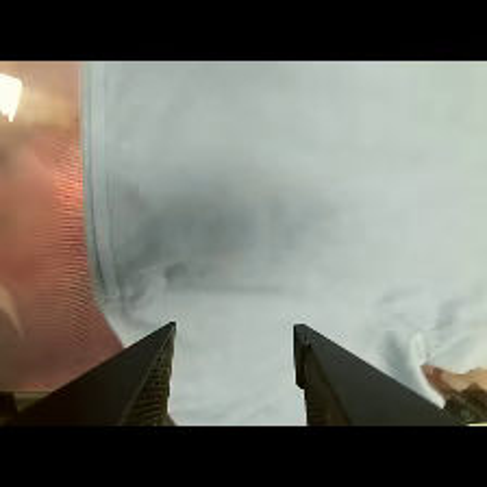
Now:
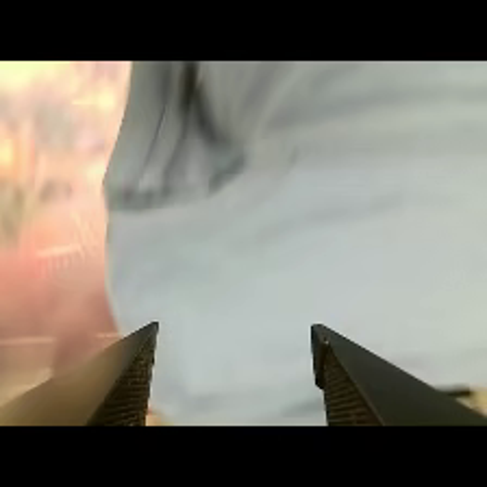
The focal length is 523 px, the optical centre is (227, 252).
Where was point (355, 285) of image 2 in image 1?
[399, 226]
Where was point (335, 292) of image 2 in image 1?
[377, 230]
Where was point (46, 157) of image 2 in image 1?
out of view
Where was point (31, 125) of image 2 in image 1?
out of view
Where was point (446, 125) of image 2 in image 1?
out of view
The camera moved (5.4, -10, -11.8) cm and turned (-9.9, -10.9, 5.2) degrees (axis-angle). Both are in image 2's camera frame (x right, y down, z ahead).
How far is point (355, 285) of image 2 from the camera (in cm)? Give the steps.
Same point in image 1: (399, 226)
Lens distortion: small
With the camera's turn undone = (399, 226) rotated by (9.9, 10.9, -5.2) degrees = (517, 105)
Parallax in y = 105 - 285 = -180 px
Pixels from centre = 105 - 252 = -147 px
Depth = (focal length * move down - pixels from centre * move ahead) / parallax = (523 * (-10) - (-147) * (-11.8)) / (-180) = (-5230 - 1734.6) / (-180) = -6964.6 / (-180) = 38.7 cm
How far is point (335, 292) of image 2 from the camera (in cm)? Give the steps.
Same point in image 1: (377, 230)
Lens distortion: small
With the camera's turn undone = (377, 230) rotated by (9.9, 10.9, -5.2) degrees = (491, 112)
Parallax in y = 112 - 292 = -180 px
Pixels from centre = 112 - 252 = -140 px
Depth = (focal length * move down - pixels from centre * move ahead) / parallax = (523 * (-10) - (-140) * (-11.8)) / (-180) = (-5230 - 1652) / (-180) = -6882 / (-180) = 38.2 cm
